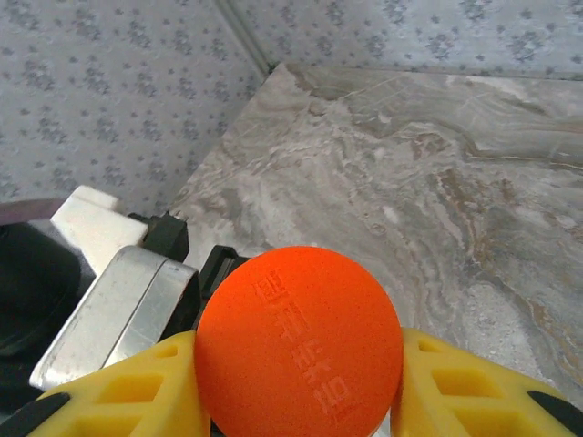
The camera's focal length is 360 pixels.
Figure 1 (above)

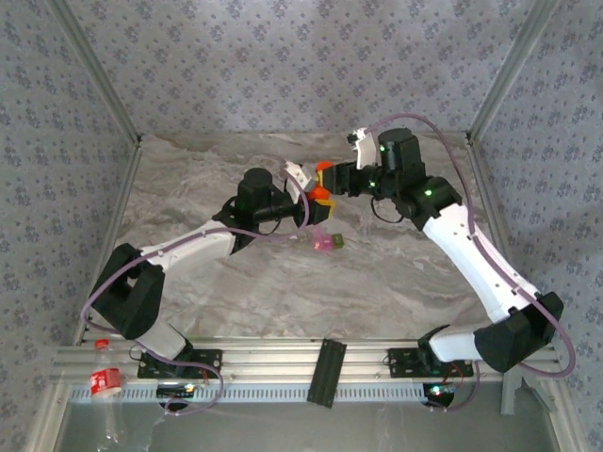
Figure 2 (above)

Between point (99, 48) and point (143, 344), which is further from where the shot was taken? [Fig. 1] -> Point (99, 48) is farther.
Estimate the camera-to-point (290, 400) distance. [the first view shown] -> 7.4 centimeters from the camera.
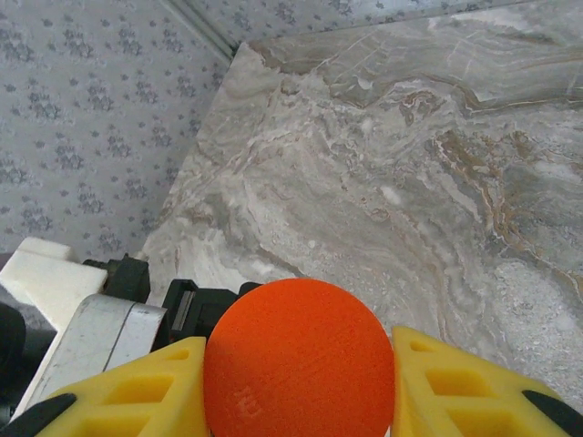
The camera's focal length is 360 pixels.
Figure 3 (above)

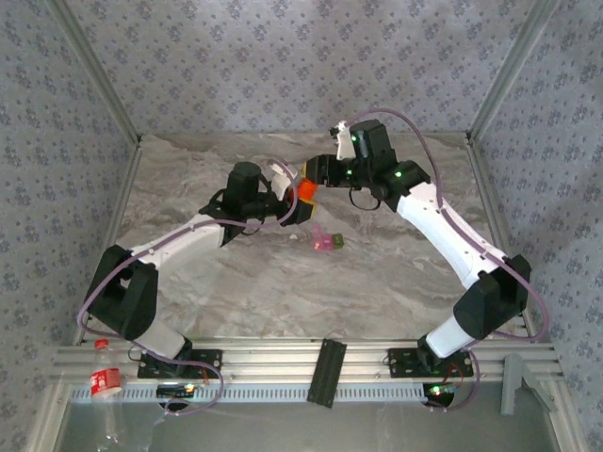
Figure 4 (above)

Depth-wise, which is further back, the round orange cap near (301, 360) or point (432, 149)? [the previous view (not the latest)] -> The farther one is point (432, 149).
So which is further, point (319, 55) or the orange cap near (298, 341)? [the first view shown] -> The farther one is point (319, 55).
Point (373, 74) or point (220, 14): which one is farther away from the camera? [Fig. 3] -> Point (220, 14) lies farther out.
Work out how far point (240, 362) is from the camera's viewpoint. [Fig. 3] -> Depth: 7.9 centimeters.
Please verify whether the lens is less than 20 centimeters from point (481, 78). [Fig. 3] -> no
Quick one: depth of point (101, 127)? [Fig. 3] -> Point (101, 127) sits about 62.9 centimeters away.
